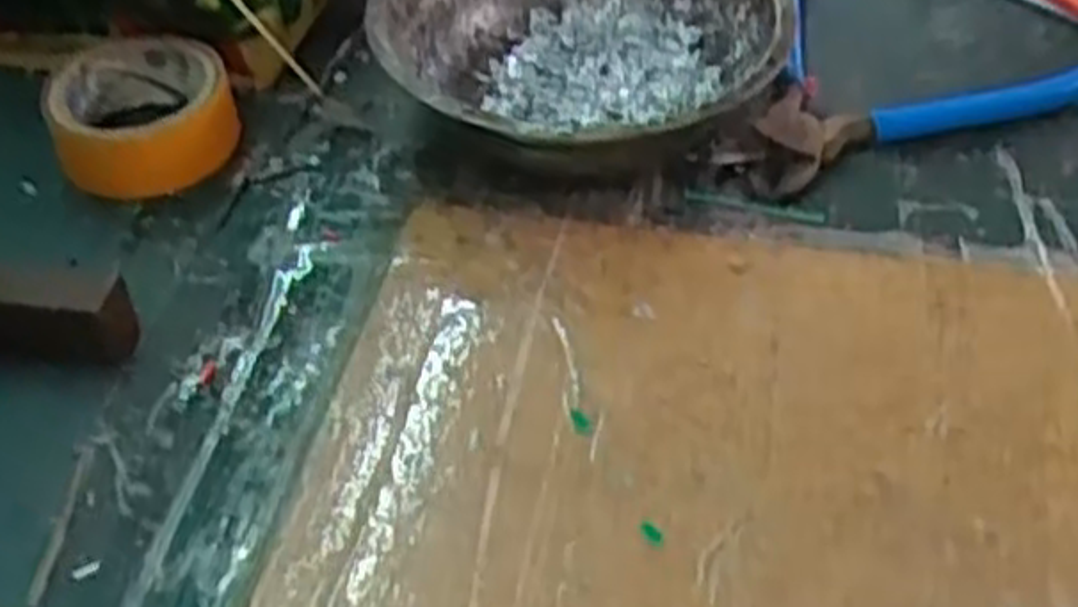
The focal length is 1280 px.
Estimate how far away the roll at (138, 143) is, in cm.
39.5
